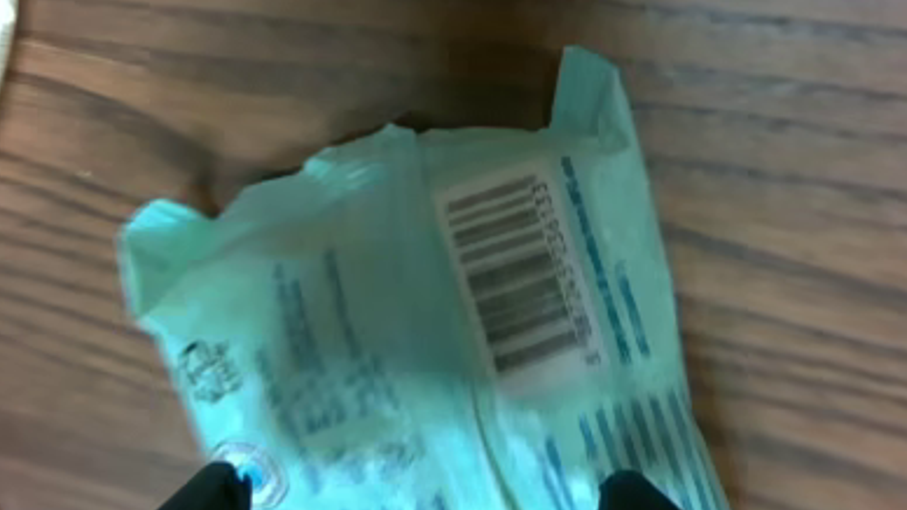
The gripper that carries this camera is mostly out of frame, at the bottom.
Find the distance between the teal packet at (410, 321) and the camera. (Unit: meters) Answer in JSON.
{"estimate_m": 0.109}

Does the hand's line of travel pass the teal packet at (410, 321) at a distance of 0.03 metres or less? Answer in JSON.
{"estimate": true}

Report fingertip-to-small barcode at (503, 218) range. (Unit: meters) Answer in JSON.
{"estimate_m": 0.040}

